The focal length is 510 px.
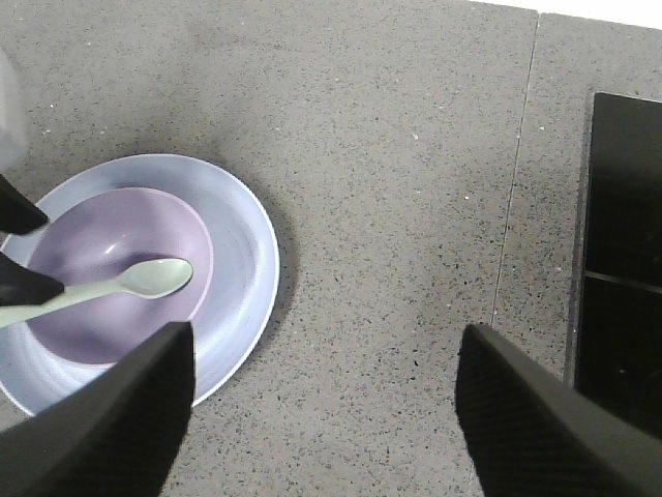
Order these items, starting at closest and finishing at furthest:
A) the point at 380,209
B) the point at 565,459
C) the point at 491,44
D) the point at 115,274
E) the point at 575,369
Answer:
the point at 565,459
the point at 575,369
the point at 115,274
the point at 380,209
the point at 491,44

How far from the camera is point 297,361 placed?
38.3 centimetres

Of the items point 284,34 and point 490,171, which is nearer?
point 490,171

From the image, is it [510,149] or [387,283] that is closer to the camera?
[387,283]

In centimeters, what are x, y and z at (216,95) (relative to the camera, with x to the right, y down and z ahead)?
(-11.5, -13.4, 51.4)

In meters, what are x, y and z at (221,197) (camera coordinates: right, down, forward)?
(-0.093, -0.028, 0.434)

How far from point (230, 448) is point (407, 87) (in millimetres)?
359

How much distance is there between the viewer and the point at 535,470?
0.08m

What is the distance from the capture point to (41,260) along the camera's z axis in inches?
14.72

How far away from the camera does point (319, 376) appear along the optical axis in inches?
14.84

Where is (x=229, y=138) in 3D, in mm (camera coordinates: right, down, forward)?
(-97, -87, 488)

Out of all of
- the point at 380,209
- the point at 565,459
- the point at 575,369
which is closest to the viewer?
the point at 565,459

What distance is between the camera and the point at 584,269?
0.40m

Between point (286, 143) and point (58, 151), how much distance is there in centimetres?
21.6

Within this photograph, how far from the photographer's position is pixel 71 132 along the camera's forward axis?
501 mm

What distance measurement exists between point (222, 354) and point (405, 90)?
304 mm

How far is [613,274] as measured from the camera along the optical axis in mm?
399

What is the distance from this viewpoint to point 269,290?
38.3 cm

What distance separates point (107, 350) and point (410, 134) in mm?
312

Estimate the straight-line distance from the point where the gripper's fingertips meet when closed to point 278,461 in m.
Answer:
0.27

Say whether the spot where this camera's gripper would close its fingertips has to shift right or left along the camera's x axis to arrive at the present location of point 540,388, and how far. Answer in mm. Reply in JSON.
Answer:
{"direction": "right", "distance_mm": 36}

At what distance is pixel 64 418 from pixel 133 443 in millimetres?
14

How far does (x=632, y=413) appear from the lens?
350 millimetres

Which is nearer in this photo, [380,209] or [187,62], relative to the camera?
[380,209]

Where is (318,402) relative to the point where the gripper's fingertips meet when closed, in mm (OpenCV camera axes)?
(-10, 93, 248)

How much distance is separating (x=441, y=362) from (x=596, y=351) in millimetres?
110

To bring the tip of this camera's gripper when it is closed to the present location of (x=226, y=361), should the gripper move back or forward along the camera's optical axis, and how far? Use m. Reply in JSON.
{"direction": "forward", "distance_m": 0.244}
